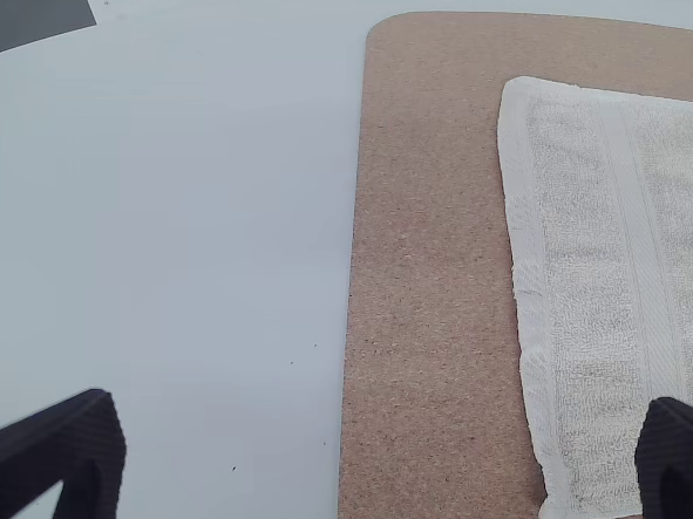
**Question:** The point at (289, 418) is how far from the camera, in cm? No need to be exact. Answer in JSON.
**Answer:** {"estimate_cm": 30}

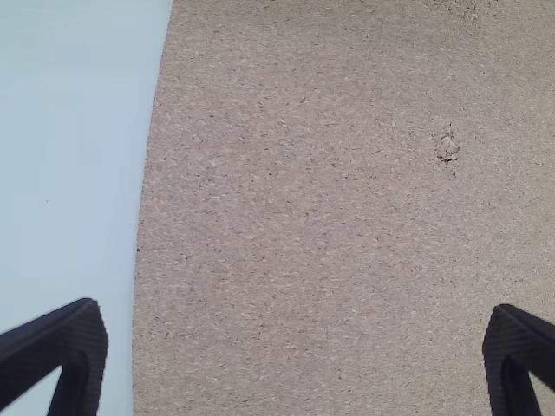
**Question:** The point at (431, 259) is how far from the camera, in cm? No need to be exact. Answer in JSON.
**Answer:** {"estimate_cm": 19}

